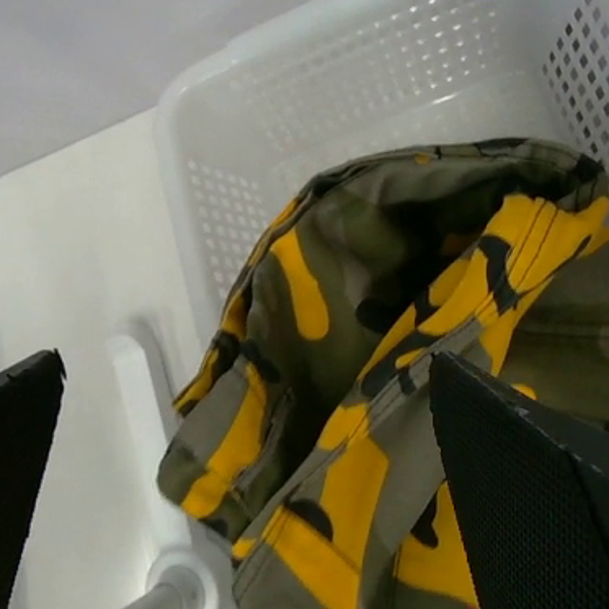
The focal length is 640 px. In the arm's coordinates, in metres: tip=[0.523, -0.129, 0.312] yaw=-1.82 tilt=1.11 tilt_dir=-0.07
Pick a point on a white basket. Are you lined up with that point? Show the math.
White basket: pixel (513, 28)
Where the gripper would land if lowered vertically: (362, 386)
Gap right in the picture ~ 0.084 m
Gap up in the picture ~ 0.214 m
Picture right, in the arm's axes = (cos(yaw), sin(yaw)) = (cos(-1.82), sin(-1.82)) = (-0.247, -0.969)
Picture up, in the arm's axes = (-sin(yaw), cos(yaw)) = (0.969, -0.247)
Move = gap right * picture right + gap up * picture up = 0.084 * (-0.247, -0.969) + 0.214 * (0.969, -0.247) = (0.187, -0.134) m
Target = tip + move = (0.523, -0.129) + (0.187, -0.134) = (0.710, -0.263) m
Length of the move = sqrt(0.187**2 + (-0.134)**2) = 0.230 m
Lined up (within 0.02 m)? 0.230 >= 0.02, so no
